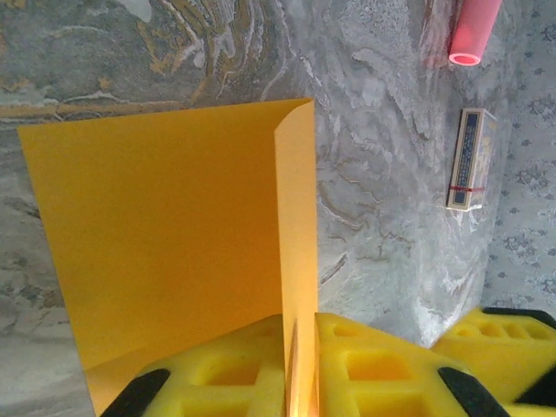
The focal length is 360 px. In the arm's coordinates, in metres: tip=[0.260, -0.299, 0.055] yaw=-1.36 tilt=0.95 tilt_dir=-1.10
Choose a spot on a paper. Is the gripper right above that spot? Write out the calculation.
Paper: pixel (165, 243)
Where the gripper would land: (231, 301)
Gap right in the picture ≈ -0.018 m
Gap up in the picture ≈ 0.023 m
Picture right, in the arm's axes = (cos(yaw), sin(yaw)) = (cos(-1.36), sin(-1.36)) = (0.209, -0.978)
Picture up, in the arm's axes = (-sin(yaw), cos(yaw)) = (0.978, 0.209)
Move = gap right × picture right + gap up × picture up = -0.018 × (0.209, -0.978) + 0.023 × (0.978, 0.209) = (0.019, 0.022) m
Target = tip + move = (0.260, -0.299) + (0.019, 0.022) = (0.279, -0.277) m
Length of the move = √(0.019² + 0.022²) = 0.029 m
Lined up (within 0.02 m)? 0.029 ≥ 0.02, so no
